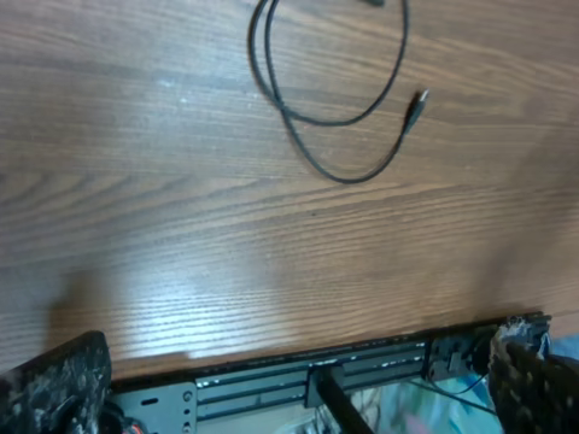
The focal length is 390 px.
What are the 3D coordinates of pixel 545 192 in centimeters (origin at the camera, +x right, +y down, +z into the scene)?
(37.2, -3.6, 55.0)

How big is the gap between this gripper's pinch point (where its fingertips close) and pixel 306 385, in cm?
39.4

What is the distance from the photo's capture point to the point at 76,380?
83 mm

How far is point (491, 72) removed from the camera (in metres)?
0.46

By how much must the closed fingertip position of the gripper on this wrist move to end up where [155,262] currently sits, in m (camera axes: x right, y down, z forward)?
(-0.130, 0.009, 0.281)

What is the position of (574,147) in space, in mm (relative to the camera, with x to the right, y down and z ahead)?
(414, -101, 548)

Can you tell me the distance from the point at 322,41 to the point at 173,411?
0.40 metres

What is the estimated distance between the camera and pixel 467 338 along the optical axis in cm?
52.8

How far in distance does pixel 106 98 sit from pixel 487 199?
1.511ft

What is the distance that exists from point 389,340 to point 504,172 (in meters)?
0.27

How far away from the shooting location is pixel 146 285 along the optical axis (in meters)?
0.38

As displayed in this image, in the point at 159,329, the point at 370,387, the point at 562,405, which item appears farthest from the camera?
the point at 370,387

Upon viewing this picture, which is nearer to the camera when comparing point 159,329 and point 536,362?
point 536,362

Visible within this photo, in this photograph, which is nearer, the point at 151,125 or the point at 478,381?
the point at 151,125

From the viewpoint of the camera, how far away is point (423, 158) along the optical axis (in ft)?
1.50

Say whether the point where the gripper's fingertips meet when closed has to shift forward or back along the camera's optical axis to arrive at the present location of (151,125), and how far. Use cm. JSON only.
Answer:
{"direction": "forward", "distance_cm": 24.9}

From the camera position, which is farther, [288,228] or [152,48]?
[288,228]

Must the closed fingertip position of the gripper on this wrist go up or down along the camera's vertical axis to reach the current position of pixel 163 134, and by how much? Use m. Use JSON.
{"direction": "up", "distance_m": 0.107}

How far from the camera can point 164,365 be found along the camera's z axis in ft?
1.33

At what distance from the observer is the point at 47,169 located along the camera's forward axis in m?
0.33

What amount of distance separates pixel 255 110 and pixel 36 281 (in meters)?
0.24

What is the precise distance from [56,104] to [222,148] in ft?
0.45

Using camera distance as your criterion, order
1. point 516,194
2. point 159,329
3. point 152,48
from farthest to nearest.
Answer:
point 516,194 → point 159,329 → point 152,48

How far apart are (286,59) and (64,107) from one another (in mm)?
194

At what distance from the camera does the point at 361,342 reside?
1.619ft

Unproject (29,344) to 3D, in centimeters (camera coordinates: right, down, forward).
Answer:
(-23.1, 11.3, 35.5)

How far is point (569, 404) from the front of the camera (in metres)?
0.07
